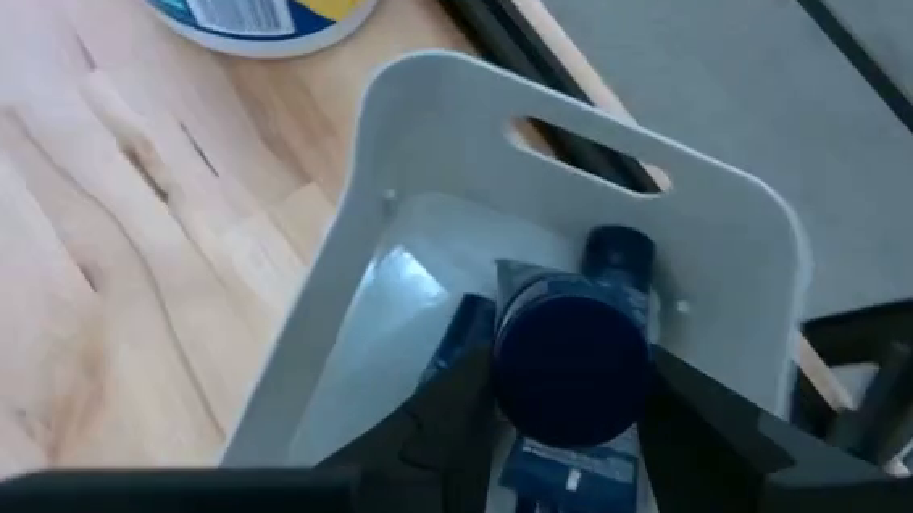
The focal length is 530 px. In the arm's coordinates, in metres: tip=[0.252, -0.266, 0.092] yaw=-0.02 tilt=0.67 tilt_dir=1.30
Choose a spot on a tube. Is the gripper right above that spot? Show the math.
Tube: at (573, 368)
Spot straight below the gripper: (567, 364)
Gap right in the picture ≈ -0.006 m
Gap up in the picture ≈ -0.003 m
Picture right, in the arm's axes = (cos(yaw), sin(yaw)) = (cos(-0.02), sin(-0.02)) = (1.000, -0.020)
Picture up, in the arm's axes = (-sin(yaw), cos(yaw)) = (0.020, 1.000)
Move = gap right × picture right + gap up × picture up = -0.006 × (1.000, -0.020) + (-0.003) × (0.020, 1.000) = (-0.006, -0.003) m
Goal = tip + move = (0.252, -0.266) + (-0.006, -0.003) = (0.246, -0.269) m
Distance to move = √((-0.006)² + (-0.003)²) = 0.007 m
Lined up (within 0.02 m)? 0.007 < 0.02, so yes
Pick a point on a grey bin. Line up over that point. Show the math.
Grey bin: at (484, 144)
Spot straight below the gripper: (567, 364)
Gap right in the picture ≈ -0.012 m
Gap up in the picture ≈ 0.083 m
Picture right, in the arm's axes = (cos(yaw), sin(yaw)) = (cos(-0.02), sin(-0.02)) = (1.000, -0.020)
Picture up, in the arm's axes = (-sin(yaw), cos(yaw)) = (0.020, 1.000)
Move = gap right × picture right + gap up × picture up = -0.012 × (1.000, -0.020) + 0.083 × (0.020, 1.000) = (-0.010, 0.083) m
Goal = tip + move = (0.252, -0.266) + (-0.010, 0.083) = (0.242, -0.183) m
Distance to move = √((-0.010)² + 0.083²) = 0.084 m
Lined up to begin with (within 0.02 m)? 0.084 ≥ 0.02, so no
